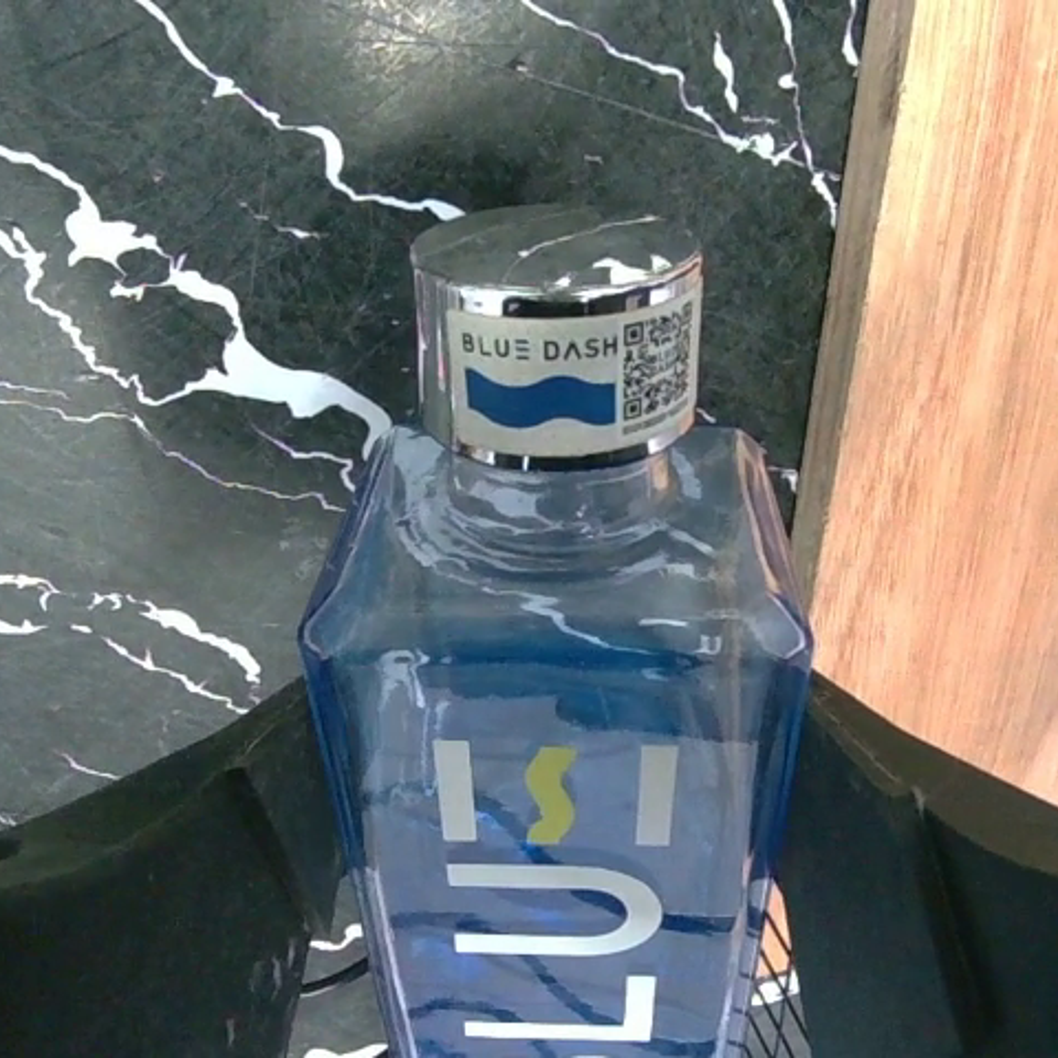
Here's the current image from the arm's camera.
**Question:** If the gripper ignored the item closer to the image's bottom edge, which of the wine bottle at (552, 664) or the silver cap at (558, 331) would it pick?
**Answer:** The silver cap

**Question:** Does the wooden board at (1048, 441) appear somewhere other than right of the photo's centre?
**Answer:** No

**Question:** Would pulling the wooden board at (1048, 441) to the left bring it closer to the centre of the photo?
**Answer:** Yes

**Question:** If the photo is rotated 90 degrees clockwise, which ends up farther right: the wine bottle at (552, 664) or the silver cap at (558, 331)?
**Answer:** The silver cap

